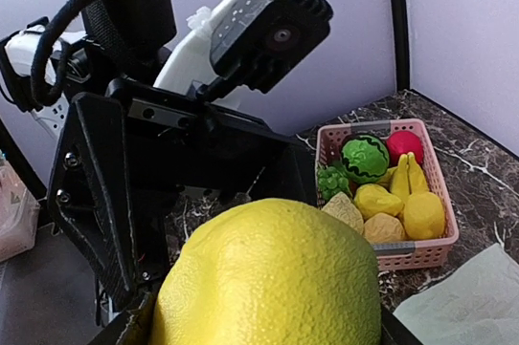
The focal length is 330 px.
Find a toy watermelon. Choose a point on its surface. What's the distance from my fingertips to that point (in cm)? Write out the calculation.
Where the fingertips would meet: pixel (256, 311), depth: about 9.4 cm
Toy watermelon: pixel (365, 157), depth: about 49.5 cm
Ahead = object depth - fingertip depth = 49.5 - 9.4 = 40.1 cm
Right of the fingertips: about 17.2 cm
Down from the fingertips: about -3.4 cm
Distance = sqrt(ahead^2 + right^2 + down^2) = sqrt(40.1^2 + 17.2^2 + (-3.4)^2) = 43.8 cm
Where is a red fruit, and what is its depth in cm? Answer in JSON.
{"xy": [401, 142], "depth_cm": 56.2}
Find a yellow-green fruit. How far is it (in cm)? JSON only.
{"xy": [269, 292], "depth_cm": 6.5}
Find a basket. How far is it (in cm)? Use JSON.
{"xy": [412, 254], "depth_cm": 40.4}
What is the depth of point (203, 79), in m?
0.168
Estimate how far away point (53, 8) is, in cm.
51.8
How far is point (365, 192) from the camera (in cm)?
48.7
